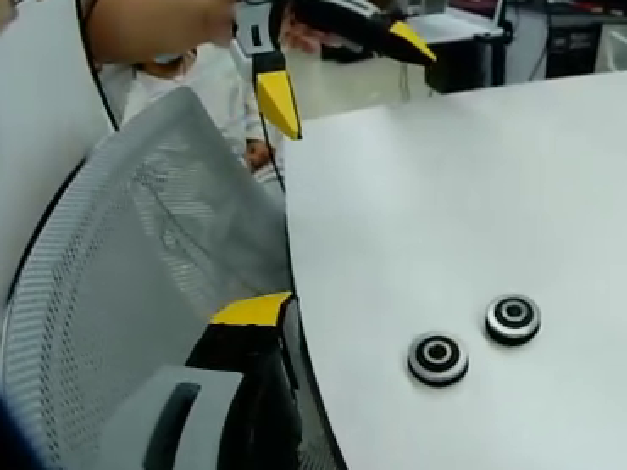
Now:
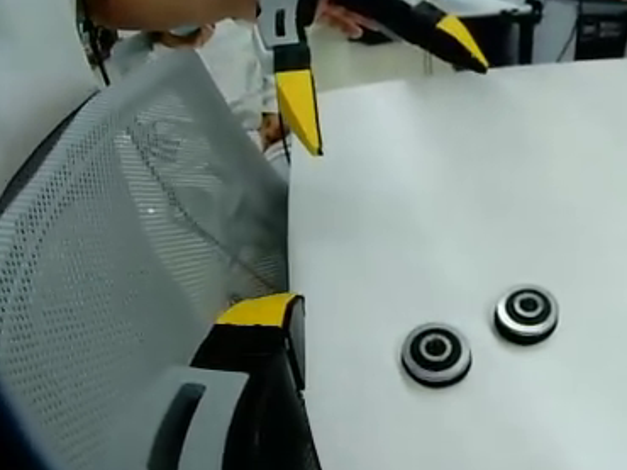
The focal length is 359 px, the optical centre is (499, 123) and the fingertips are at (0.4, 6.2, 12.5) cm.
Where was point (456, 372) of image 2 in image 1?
[456, 372]
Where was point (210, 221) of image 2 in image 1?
[205, 245]
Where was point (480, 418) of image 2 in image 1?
[479, 416]
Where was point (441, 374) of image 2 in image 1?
[443, 374]
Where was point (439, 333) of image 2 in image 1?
[440, 339]
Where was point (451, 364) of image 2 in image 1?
[451, 365]
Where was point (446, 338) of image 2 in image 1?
[446, 344]
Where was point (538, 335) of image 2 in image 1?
[523, 336]
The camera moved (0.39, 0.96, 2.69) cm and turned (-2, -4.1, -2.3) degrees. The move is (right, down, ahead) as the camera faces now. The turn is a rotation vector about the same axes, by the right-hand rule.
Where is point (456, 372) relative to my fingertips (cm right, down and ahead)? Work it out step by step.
Same point in image 1: (456, 372)
Lens distortion: too large to triangulate
Depth by eye ≈ 17.1 cm
Right of the camera ≈ -2.5 cm
Down from the camera ≈ 14.4 cm
Offset = (right, down, depth) − fingertips = (-2.5, 14.4, 17.1) − (0.4, 6.2, 12.5) = (-2.9, 8.2, 4.6) cm
Would closing now pinch that exact spot? no
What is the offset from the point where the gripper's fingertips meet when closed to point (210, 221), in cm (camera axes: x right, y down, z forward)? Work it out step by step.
Same point in image 1: (205, 245)
Lens distortion: too large to triangulate
Depth by eye ≈ 20.8 cm
Right of the camera ≈ -22.8 cm
Down from the camera ≈ 7.7 cm
Offset = (right, down, depth) − fingertips = (-22.8, 7.7, 20.8) − (0.4, 6.2, 12.5) = (-23.2, 1.5, 8.3) cm
Would closing now pinch that exact spot? no
